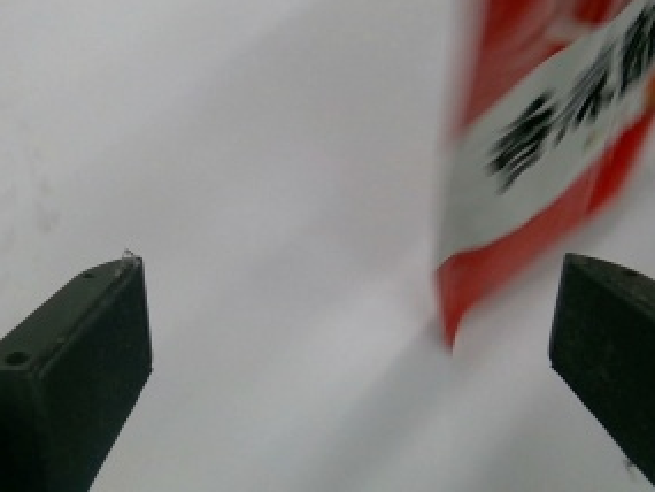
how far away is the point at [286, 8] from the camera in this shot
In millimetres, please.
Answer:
306 millimetres
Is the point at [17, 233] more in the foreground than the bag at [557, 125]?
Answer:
no
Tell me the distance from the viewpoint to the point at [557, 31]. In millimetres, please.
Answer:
131 millimetres
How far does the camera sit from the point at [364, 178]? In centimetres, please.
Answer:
25.6 centimetres
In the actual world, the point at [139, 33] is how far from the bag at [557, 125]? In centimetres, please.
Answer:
25.4 centimetres
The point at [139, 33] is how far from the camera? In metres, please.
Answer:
0.302 metres
